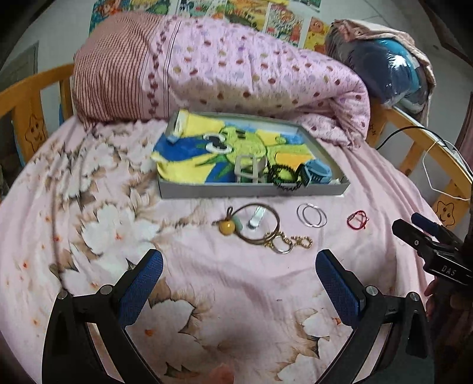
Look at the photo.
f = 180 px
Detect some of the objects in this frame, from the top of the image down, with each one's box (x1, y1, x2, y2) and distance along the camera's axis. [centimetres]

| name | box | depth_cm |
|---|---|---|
| pink folded quilt | [73, 12, 370, 146] | 28.2 |
| gray shallow box | [158, 113, 350, 198] | 23.7 |
| black beaded bracelet | [267, 164, 303, 191] | 31.1 |
| silver bangle | [297, 203, 328, 228] | 27.1 |
| brown cord necklace | [218, 203, 280, 245] | 21.7 |
| red string bracelet | [347, 210, 369, 230] | 29.3 |
| gold chain bracelet | [264, 231, 313, 254] | 23.9 |

